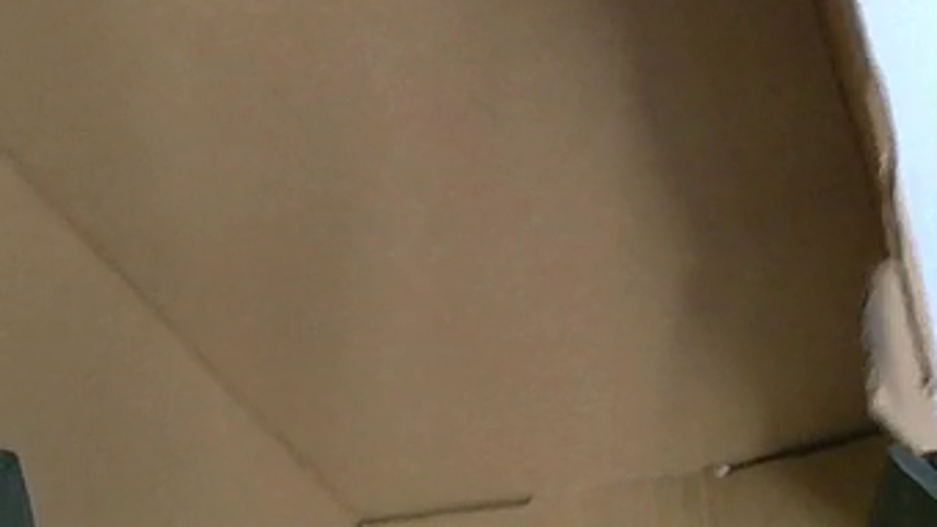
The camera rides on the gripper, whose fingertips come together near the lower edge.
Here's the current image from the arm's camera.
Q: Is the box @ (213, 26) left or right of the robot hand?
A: left
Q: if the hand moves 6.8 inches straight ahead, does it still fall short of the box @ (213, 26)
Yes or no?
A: No.
